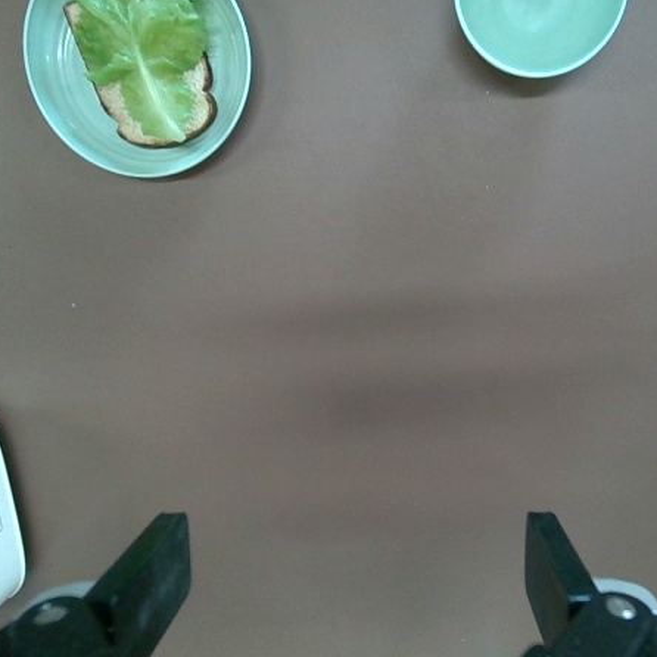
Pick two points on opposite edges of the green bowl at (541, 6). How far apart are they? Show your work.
True size ≈ 13.2 cm
Opposite edges: (457, 14), (622, 14)
Size in pixels = 622 − 457 = 165 px
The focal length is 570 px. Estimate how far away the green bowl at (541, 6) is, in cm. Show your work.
Distance = focal length × true size ÷ size in pixels = 570 × 13.2 ÷ 165 = 45.6 cm
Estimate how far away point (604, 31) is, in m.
0.46
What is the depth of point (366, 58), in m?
0.50
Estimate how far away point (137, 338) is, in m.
0.57
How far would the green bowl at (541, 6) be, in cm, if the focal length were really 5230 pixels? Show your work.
Distance = focal length × true size ÷ size in pixels = 5230 × 13.2 ÷ 165 = 418.4 cm
